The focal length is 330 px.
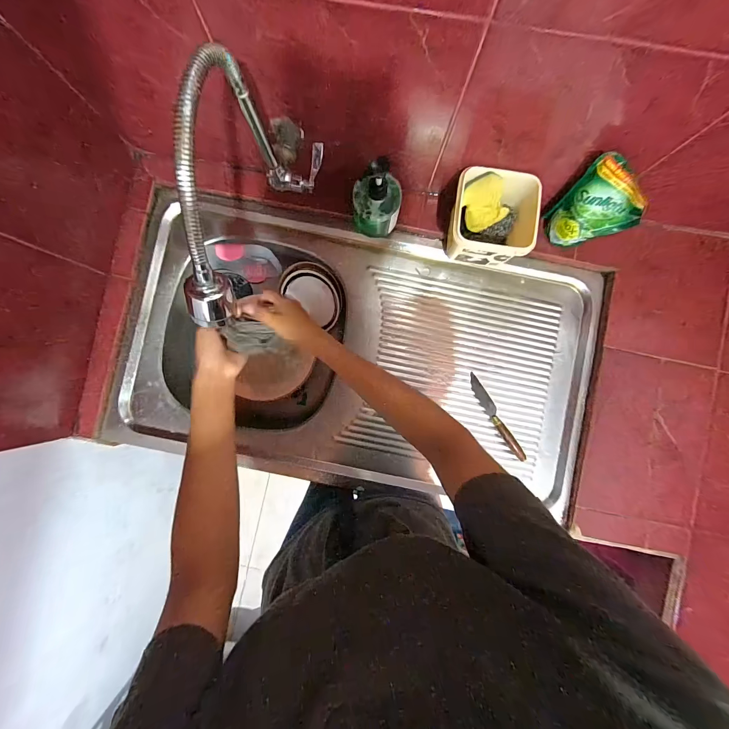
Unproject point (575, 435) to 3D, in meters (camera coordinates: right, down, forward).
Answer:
(0.396, 0.133, 0.611)

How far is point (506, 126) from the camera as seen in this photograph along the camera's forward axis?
44.4 cm

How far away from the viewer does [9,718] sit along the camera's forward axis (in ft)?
1.833

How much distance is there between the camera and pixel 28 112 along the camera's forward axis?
1.443 feet

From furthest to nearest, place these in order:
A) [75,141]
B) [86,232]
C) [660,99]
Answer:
[86,232] → [75,141] → [660,99]

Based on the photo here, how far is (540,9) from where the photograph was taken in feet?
0.985

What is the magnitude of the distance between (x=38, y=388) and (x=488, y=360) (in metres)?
0.770

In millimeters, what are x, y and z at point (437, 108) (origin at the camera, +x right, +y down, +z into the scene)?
(96, -337, 428)

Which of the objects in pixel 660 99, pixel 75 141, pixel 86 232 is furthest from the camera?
pixel 86 232

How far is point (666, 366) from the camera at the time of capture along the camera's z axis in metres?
0.590

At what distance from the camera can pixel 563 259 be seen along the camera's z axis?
0.613 meters

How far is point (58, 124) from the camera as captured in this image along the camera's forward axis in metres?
0.472

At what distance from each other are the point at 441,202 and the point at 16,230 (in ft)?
2.140

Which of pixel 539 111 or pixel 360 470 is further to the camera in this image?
pixel 360 470

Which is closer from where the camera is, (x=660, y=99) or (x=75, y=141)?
(x=660, y=99)

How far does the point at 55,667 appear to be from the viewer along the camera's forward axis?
632 mm

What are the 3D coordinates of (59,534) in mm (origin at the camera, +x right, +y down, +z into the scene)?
(-620, 346, 660)

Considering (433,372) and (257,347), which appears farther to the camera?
(433,372)

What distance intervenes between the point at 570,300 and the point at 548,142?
29.0 centimetres

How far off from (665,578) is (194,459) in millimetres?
801

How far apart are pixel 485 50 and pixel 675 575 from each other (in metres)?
0.852

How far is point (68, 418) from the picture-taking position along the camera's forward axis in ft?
1.858

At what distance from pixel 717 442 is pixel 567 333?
368 millimetres
